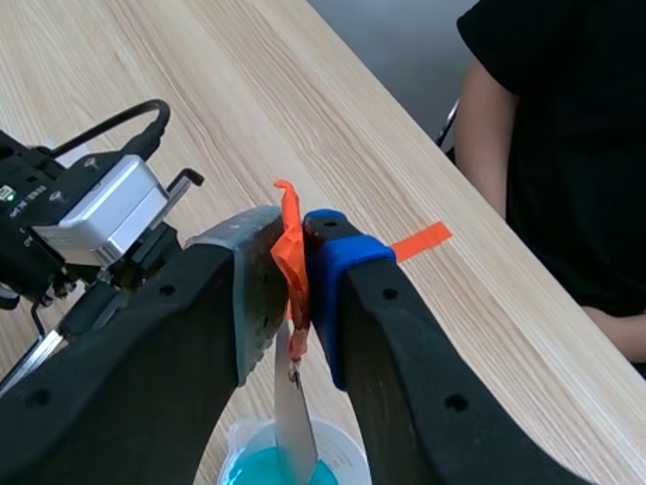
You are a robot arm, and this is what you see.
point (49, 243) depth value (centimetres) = 22.9
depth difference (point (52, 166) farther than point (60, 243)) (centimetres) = 8.0
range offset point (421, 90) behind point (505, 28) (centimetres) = 36.0
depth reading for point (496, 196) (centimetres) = 71.3
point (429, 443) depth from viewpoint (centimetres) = 6.2
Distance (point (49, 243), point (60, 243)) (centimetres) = 0.9
